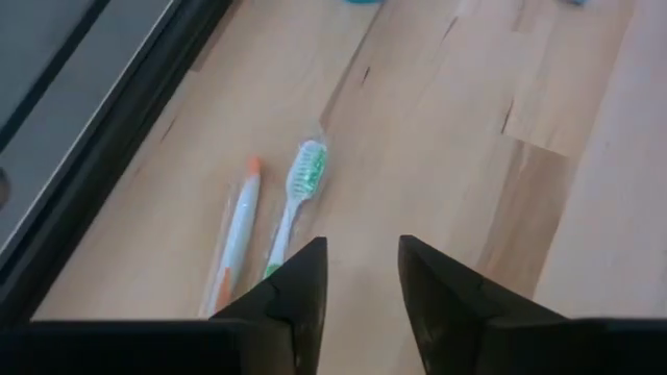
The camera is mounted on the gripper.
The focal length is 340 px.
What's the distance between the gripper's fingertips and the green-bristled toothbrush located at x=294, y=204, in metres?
0.07 metres
